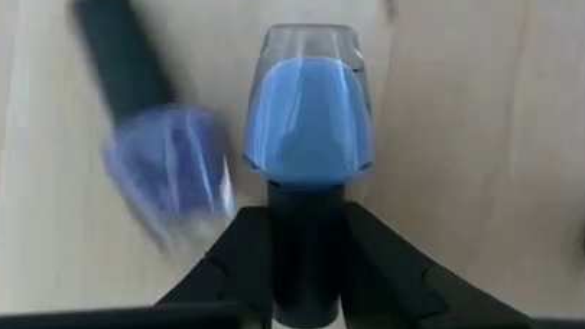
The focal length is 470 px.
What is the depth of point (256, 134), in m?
0.084
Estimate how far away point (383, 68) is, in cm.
10.1
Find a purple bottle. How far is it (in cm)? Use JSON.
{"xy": [165, 155], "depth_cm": 10.2}
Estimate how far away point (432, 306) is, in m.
0.061
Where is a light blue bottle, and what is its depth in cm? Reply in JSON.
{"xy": [306, 120], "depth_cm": 8.0}
